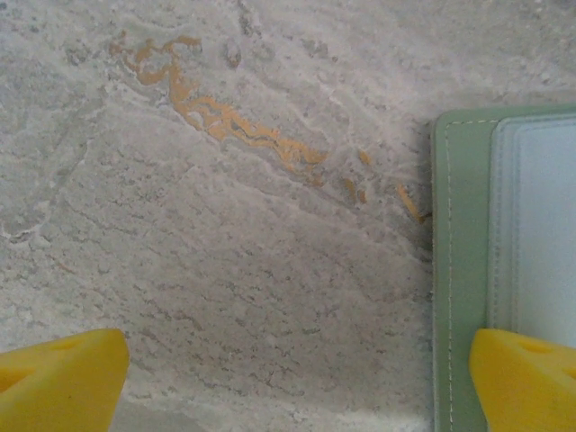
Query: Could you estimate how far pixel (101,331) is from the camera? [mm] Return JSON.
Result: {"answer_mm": 86}
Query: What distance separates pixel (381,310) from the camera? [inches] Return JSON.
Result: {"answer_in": 4.0}
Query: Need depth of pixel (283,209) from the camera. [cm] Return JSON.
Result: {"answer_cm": 10.2}
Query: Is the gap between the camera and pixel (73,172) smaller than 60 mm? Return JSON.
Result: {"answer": false}
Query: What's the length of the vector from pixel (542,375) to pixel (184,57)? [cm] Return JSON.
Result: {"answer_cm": 11.5}
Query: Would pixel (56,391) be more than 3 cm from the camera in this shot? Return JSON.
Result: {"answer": true}
